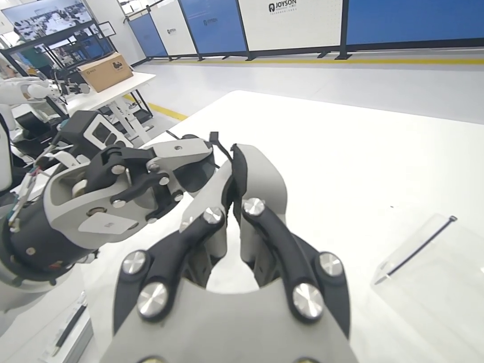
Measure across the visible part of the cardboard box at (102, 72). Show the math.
Real span ≈ 29.6 cm
Opposite edges: (86, 80), (126, 62)
Span in pixels = √((126 − 86)² + (80 − 62)²) = 44 px
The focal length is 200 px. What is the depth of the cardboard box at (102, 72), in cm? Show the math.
Depth = focal length × real span / span in pixels = 200 × 29.6 / 44 = 134.5 cm
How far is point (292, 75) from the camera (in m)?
2.092
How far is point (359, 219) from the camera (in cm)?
26.2
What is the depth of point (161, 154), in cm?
16.3
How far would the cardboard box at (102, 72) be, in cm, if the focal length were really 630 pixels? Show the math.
Depth = focal length × real span / span in pixels = 630 × 29.6 / 44 = 423.8 cm
